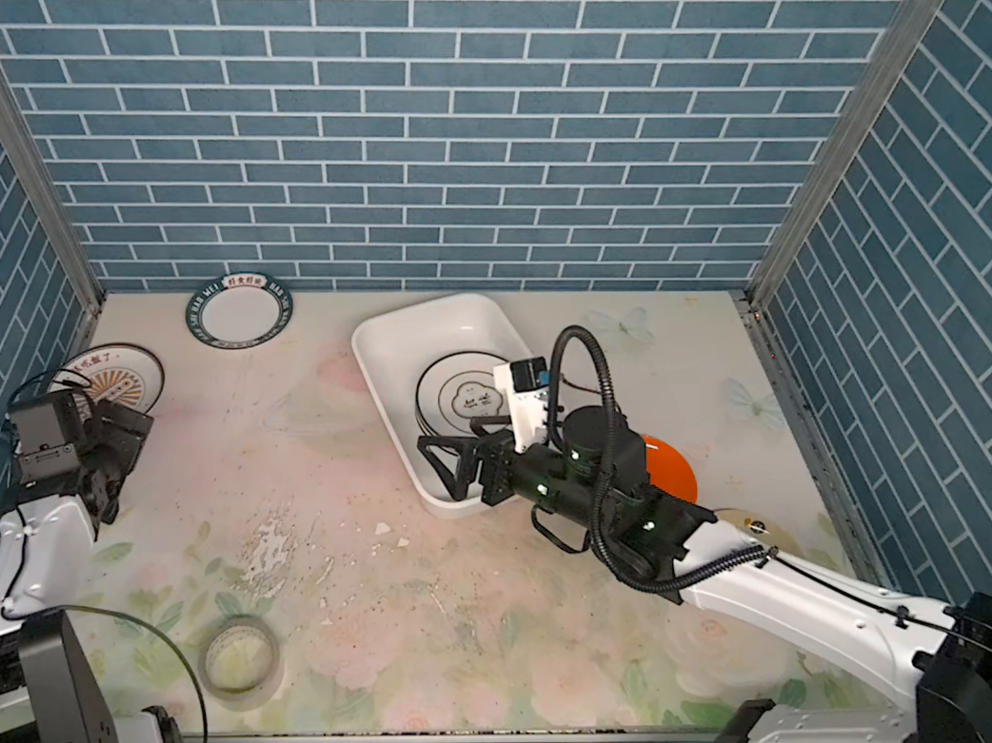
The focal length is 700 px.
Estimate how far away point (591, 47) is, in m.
0.944
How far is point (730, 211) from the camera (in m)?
1.156
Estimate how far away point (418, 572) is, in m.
0.920
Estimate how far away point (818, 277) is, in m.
1.124
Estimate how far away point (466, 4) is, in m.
0.901
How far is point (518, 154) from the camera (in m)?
1.069
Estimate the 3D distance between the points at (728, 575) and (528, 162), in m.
0.711
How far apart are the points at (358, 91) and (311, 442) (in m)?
0.515
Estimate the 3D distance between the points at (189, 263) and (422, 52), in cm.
55.7
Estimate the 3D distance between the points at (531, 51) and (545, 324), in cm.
45.0
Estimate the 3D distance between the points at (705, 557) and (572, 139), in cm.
68.8
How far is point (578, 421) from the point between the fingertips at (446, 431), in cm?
19.1
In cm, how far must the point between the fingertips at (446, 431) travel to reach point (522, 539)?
26.1
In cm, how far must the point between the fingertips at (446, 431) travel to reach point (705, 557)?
30.4
